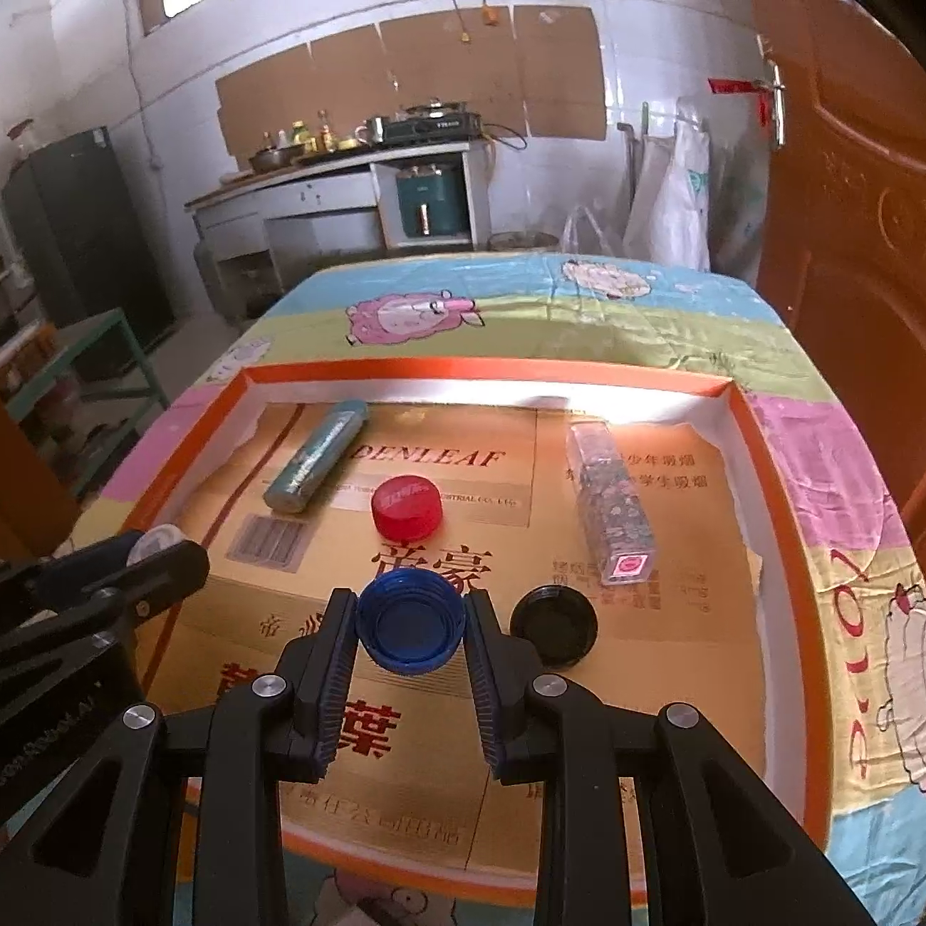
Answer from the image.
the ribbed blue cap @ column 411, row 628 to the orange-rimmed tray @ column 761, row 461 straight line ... 171 mm
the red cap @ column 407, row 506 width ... 30 mm
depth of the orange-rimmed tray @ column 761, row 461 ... 154 mm
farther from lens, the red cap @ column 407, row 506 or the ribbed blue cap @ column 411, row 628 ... The red cap
